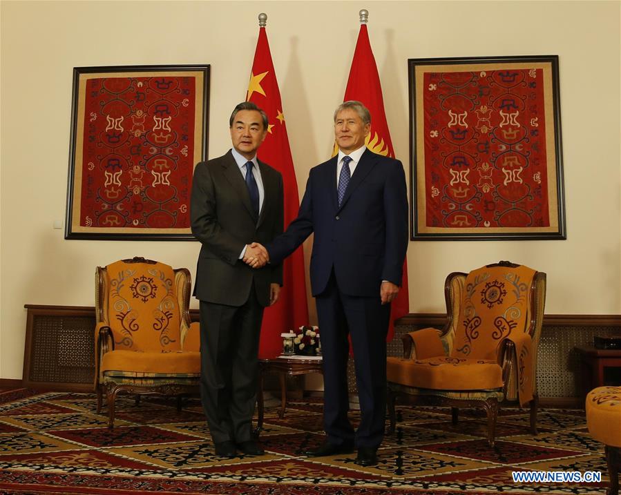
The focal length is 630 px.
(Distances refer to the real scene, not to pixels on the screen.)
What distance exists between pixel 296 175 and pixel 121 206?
1.48 metres

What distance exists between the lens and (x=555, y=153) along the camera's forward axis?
496 centimetres

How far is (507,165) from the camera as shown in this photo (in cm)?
498

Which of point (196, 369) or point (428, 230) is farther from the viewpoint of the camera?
point (428, 230)

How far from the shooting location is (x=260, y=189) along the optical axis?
3180 millimetres

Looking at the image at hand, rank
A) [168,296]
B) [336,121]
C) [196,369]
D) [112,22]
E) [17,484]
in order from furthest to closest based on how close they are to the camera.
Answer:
1. [112,22]
2. [168,296]
3. [196,369]
4. [336,121]
5. [17,484]

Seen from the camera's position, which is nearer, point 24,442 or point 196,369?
point 24,442

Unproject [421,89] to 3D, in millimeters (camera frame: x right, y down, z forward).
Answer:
(893, -1278, 5117)

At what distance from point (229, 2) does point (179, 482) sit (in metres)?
4.12

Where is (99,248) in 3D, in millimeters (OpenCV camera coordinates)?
(-1769, 12, 5301)

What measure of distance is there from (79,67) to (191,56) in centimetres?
98

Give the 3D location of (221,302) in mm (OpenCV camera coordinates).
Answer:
(-419, 257, 2979)

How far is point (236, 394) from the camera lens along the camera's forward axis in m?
3.05

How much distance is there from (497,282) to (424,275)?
40.0 inches

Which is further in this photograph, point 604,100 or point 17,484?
point 604,100

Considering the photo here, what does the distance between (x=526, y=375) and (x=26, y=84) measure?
4.69m

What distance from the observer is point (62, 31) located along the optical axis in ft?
18.1

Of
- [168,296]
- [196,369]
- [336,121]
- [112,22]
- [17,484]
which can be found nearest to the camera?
[17,484]

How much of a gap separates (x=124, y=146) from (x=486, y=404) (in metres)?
3.60

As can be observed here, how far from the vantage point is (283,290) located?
15.6ft

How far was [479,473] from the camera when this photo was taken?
9.07ft

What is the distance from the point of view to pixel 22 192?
543 centimetres

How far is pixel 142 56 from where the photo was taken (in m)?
5.39
